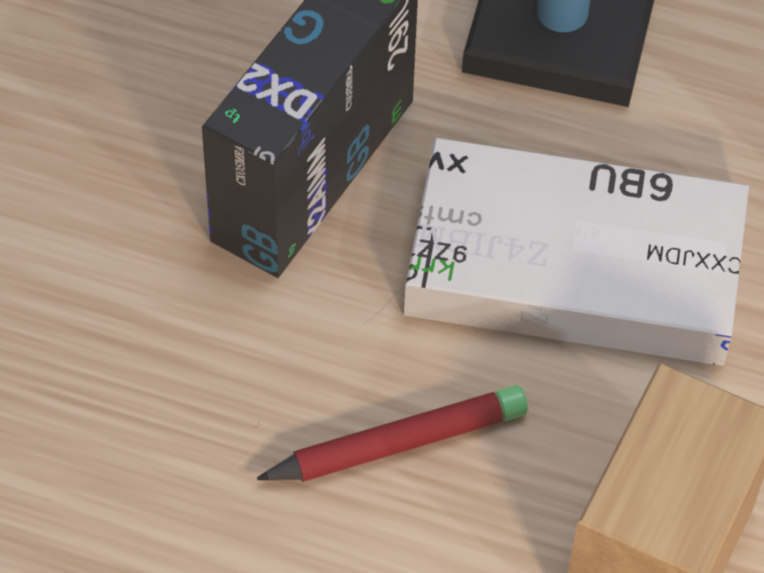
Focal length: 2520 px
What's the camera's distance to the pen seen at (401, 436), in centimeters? 81.0 centimetres
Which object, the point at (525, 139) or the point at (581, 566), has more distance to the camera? the point at (525, 139)
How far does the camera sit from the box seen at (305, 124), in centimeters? 80.1 centimetres
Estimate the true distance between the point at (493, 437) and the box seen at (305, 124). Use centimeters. 11.9 centimetres
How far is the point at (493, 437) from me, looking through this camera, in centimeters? 82.2 centimetres
